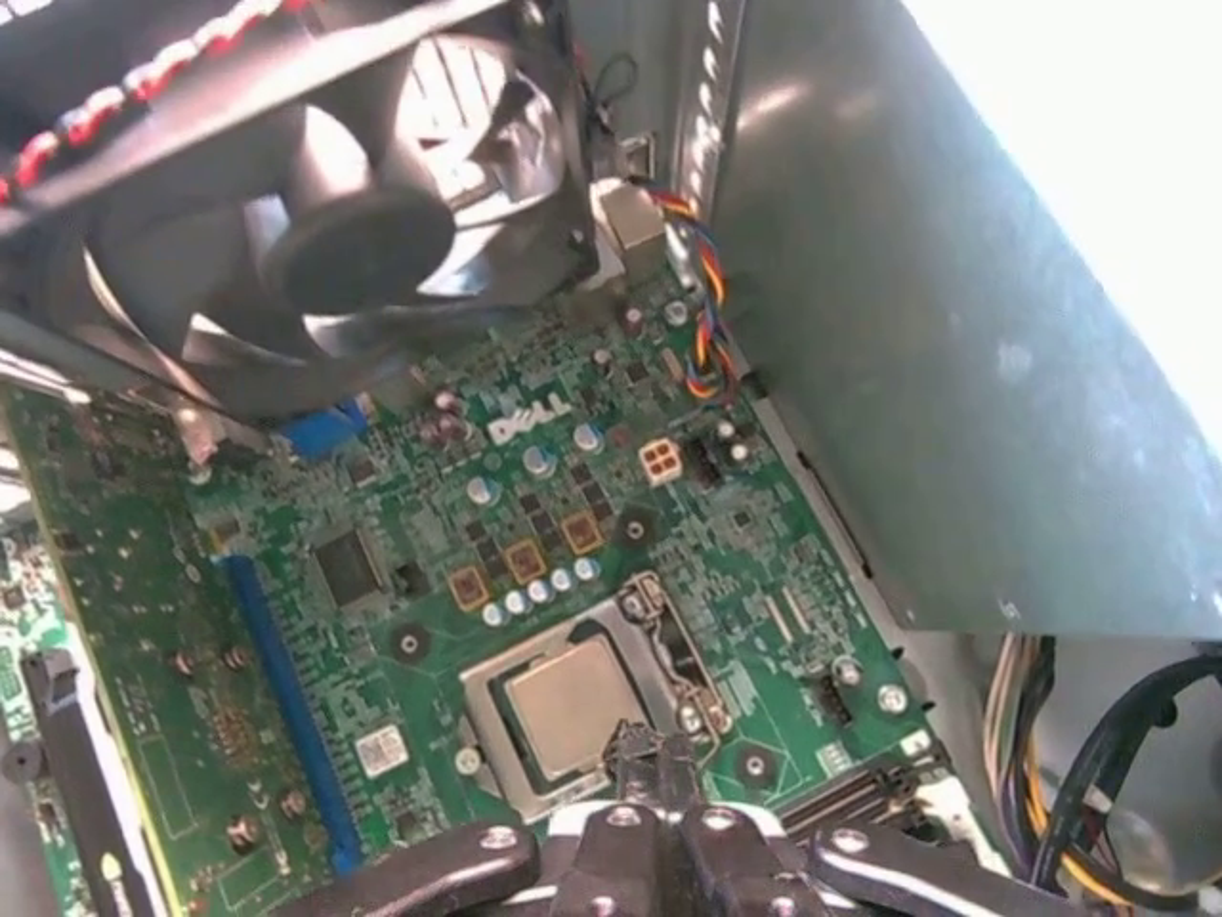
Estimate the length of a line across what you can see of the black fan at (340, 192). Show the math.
Real size ~ 9.5 cm
Edge pixels: (60, 329), (575, 79)
Size in pixels = sqrt((575 - 60)**2 + (329 - 79)**2) = 572 px
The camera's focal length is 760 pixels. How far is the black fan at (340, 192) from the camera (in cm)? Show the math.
Depth = focal length * real size / size in pixels = 760 * 9.5 / 572 = 12.6 cm
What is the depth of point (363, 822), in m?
0.218
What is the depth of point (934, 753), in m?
0.205
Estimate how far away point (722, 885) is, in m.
0.087
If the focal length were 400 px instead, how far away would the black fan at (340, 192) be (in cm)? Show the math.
Depth = focal length * real size / size in pixels = 400 * 9.5 / 572 = 6.6 cm
